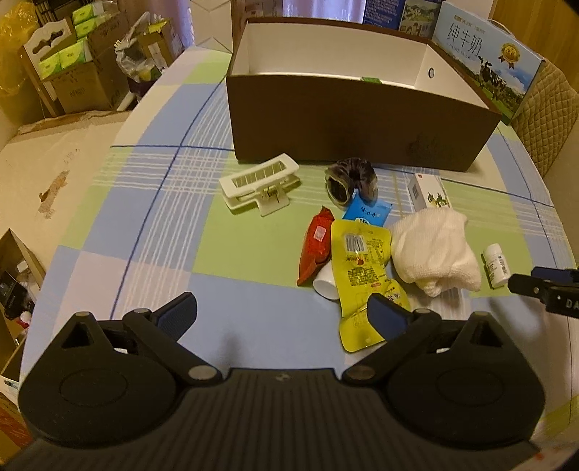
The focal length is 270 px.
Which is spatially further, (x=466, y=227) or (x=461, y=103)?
(x=466, y=227)

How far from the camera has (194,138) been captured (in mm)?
350

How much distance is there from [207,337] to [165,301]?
0.177 ft

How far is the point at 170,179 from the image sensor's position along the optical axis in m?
0.311

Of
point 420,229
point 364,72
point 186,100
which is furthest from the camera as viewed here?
point 364,72

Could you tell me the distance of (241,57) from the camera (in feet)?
1.053

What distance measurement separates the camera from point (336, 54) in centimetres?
41.3

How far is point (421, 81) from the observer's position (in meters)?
0.426

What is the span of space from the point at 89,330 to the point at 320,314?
0.643 feet

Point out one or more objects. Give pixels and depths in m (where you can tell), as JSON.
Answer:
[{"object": "dark scrunchie", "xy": [350, 178]}, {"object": "red packet", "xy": [316, 243], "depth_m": 0.226}, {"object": "blue sachet", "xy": [367, 212], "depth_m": 0.291}, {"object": "white clip", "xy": [259, 185], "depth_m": 0.268}, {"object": "yellow pouch", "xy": [361, 265], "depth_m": 0.226}, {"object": "brown box", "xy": [343, 123], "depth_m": 0.276}]

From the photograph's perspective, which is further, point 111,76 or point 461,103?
point 111,76

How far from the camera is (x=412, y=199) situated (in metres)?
0.308

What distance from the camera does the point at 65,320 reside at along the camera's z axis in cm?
20.7

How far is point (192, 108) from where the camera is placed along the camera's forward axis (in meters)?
0.388

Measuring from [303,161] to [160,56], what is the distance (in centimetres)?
92.9

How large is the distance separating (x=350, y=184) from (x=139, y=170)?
26.7cm

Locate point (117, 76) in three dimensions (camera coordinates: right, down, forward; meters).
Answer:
(-0.722, -0.671, 0.873)

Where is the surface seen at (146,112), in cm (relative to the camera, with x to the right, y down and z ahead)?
(-23.1, -19.8, 38.3)
